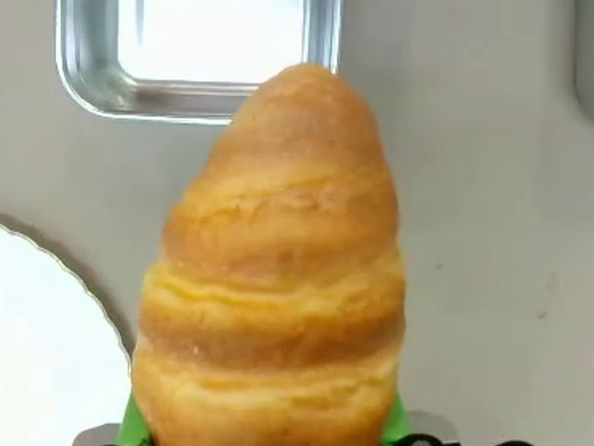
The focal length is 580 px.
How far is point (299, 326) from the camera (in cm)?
10.5
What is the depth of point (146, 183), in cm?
32.0
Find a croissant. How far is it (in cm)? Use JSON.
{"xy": [273, 312], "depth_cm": 10.5}
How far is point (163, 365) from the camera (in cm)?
11.4
